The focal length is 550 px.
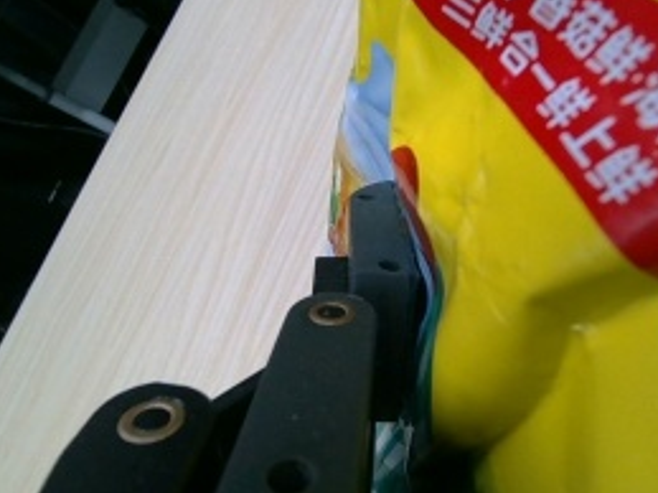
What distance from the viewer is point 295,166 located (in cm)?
31.0

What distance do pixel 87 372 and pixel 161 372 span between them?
87 millimetres

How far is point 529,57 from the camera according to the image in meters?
0.06

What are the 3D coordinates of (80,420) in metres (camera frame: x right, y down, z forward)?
(-0.160, 0.112, 0.368)

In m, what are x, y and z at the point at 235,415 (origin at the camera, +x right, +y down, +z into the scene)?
(-0.012, 0.021, 0.070)

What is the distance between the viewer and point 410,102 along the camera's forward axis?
0.09m

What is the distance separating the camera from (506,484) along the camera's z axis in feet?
0.23

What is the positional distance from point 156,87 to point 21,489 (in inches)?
12.56

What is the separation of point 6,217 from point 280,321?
176.5cm

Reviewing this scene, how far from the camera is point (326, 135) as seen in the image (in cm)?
30.1

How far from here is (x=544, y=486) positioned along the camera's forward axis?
6.2 centimetres

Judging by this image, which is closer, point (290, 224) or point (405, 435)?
point (405, 435)

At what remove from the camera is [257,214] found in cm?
31.9

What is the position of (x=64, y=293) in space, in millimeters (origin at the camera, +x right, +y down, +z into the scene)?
(-209, 37, 450)

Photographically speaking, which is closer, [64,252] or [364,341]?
[364,341]

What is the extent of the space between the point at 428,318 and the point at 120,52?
1.69m

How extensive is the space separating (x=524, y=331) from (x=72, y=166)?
200.8 cm

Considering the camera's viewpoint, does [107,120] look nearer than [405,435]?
No

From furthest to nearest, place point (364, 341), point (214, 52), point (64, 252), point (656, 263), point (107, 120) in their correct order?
point (107, 120) → point (64, 252) → point (214, 52) → point (364, 341) → point (656, 263)

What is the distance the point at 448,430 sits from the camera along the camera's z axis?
0.248ft

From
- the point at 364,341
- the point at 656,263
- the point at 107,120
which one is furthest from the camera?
the point at 107,120

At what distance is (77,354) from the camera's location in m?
0.40

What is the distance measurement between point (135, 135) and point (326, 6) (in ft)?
0.69
